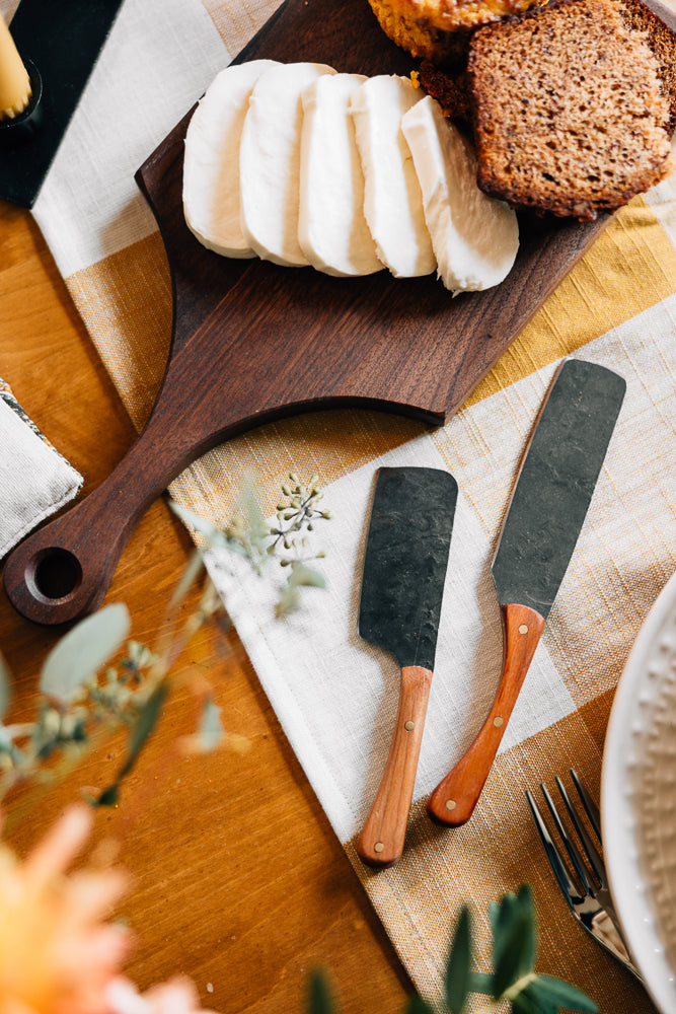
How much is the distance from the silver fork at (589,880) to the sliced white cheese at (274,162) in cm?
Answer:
32.7 centimeters
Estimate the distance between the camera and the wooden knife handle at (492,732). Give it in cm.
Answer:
44.3 centimeters
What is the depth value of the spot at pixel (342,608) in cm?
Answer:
46.5 centimeters
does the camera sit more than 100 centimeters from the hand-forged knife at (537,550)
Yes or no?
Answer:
no
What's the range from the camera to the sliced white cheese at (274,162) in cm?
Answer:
45.6 centimeters
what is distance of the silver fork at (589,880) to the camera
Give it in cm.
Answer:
42.9 centimeters
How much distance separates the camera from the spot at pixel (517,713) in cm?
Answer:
45.9 centimeters
